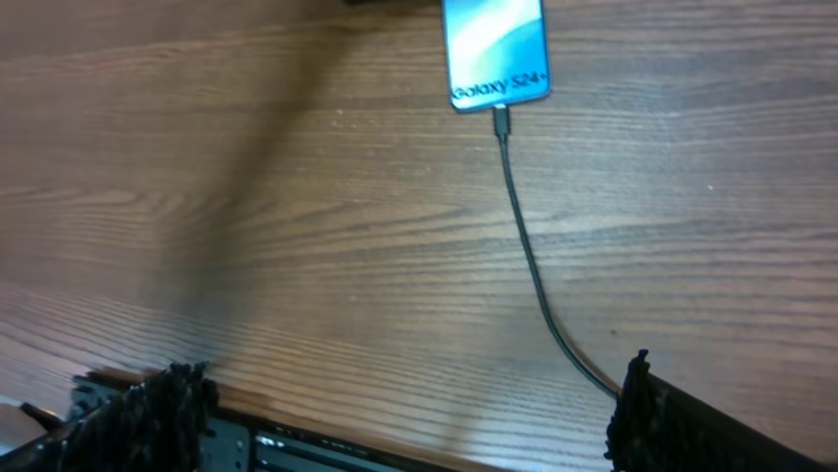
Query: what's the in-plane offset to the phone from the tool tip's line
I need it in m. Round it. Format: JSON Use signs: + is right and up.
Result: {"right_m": 0.06, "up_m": 0.08}
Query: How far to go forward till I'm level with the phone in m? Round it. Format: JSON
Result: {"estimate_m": 0.28}
